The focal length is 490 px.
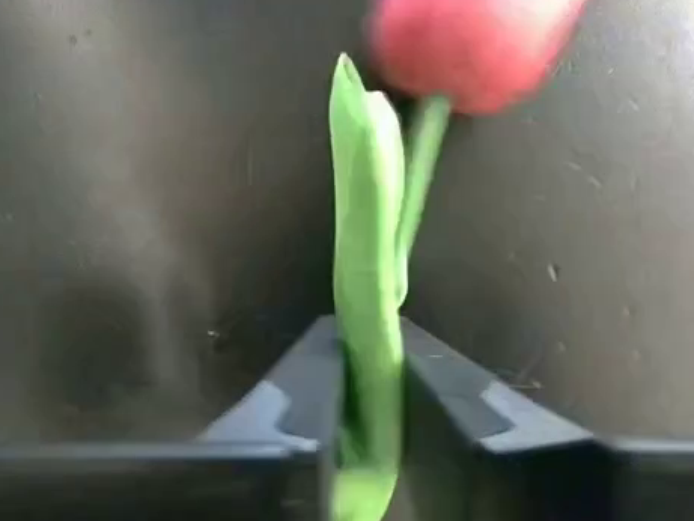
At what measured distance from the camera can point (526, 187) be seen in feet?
0.330

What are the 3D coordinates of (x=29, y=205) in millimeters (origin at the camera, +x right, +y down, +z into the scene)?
(-58, -10, 87)

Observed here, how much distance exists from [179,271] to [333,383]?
38mm

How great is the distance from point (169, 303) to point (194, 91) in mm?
40

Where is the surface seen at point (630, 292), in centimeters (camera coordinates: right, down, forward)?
(6.0, 0.7, 10.5)

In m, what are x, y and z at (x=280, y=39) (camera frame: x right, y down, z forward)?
(-0.013, -0.042, 0.092)

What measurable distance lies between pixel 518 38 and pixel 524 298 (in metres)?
0.049

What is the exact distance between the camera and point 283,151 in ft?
0.306

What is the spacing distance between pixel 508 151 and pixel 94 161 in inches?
3.15

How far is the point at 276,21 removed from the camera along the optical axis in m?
0.092

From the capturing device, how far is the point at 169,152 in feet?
0.295

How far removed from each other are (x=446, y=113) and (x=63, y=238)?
76mm

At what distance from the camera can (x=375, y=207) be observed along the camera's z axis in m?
0.085

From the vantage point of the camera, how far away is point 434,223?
0.098 meters

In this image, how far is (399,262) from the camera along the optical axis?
0.311 feet

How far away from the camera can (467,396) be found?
0.070 m

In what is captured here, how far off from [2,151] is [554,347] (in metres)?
0.114

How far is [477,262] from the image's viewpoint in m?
0.100
